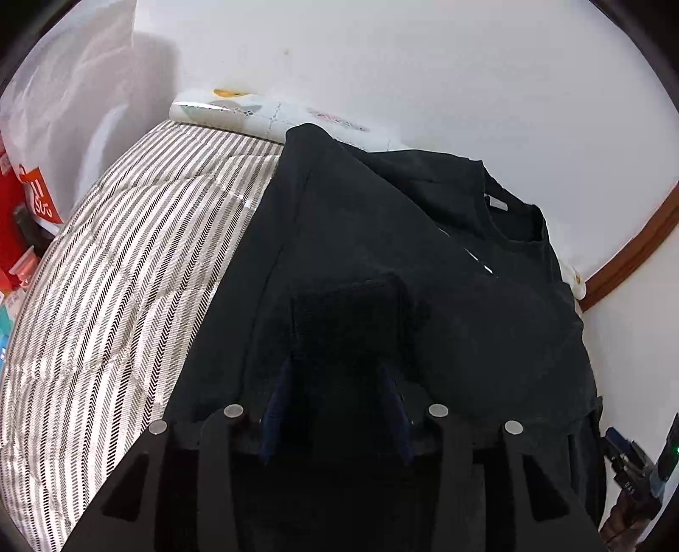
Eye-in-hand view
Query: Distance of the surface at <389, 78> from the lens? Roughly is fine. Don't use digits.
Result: Twenty centimetres.
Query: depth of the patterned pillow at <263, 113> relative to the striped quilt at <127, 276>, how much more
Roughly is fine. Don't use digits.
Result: Nine centimetres.
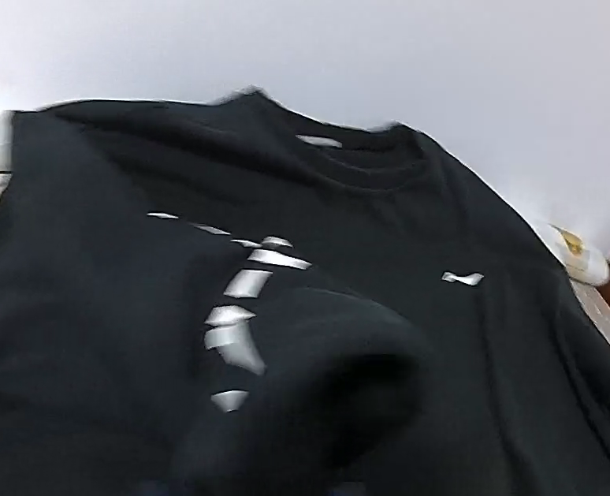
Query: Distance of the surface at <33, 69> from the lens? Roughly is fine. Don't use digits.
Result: Thirty-five centimetres.
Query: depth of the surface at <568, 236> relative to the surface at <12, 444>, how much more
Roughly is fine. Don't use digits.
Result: Thirty-eight centimetres.
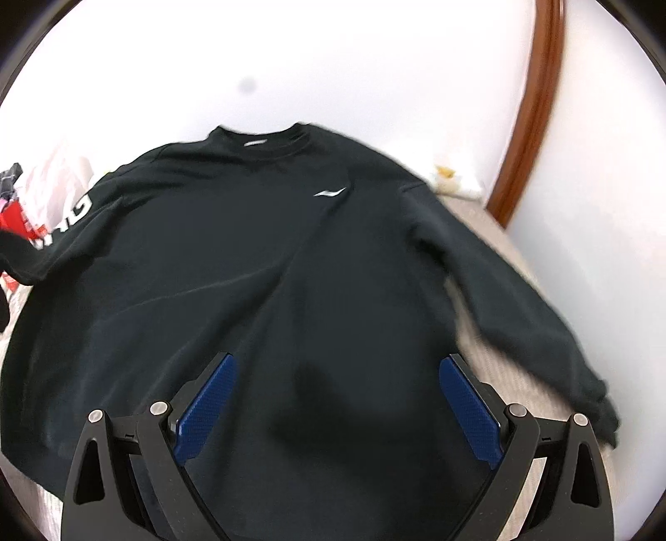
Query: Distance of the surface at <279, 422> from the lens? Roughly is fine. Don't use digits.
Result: Fifteen centimetres.
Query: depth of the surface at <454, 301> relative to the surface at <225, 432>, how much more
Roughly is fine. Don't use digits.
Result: Twelve centimetres.
